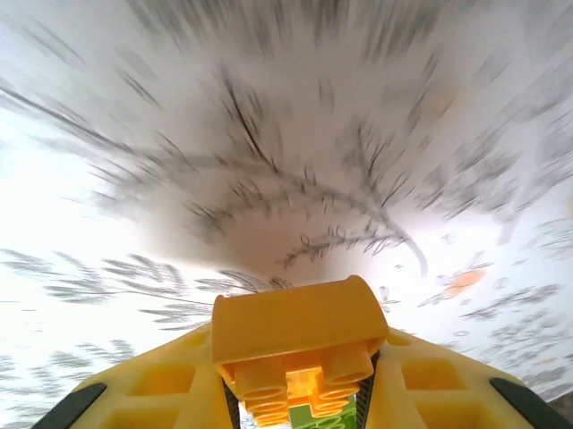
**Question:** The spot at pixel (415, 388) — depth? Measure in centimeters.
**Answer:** roughly 7.1 cm

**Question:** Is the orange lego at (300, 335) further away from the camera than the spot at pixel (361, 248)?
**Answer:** nope

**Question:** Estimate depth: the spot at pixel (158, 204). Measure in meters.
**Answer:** roughly 0.084 m

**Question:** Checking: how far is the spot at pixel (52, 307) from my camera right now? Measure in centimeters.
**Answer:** roughly 10.0 cm

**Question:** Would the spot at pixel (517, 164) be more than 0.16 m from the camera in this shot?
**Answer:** nope

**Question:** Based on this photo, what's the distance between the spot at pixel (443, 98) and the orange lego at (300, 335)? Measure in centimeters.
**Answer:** roughly 6.4 cm

